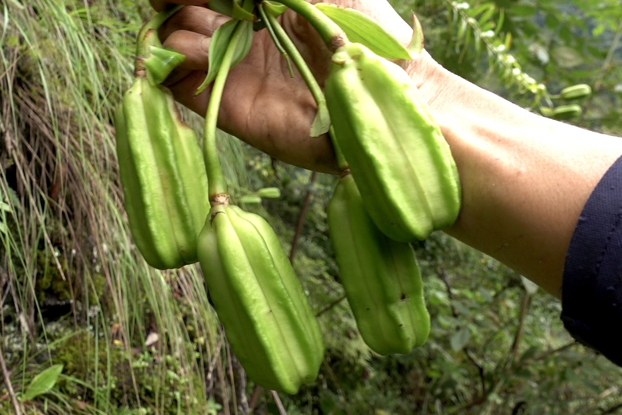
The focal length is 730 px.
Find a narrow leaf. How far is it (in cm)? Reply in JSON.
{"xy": [217, 52], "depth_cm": 30.7}
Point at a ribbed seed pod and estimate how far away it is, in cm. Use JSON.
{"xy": [391, 145], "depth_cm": 27.3}
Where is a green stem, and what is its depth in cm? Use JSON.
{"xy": [213, 122], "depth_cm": 29.1}
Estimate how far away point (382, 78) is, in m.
0.274
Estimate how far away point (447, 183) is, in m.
0.275
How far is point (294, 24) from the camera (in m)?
0.385
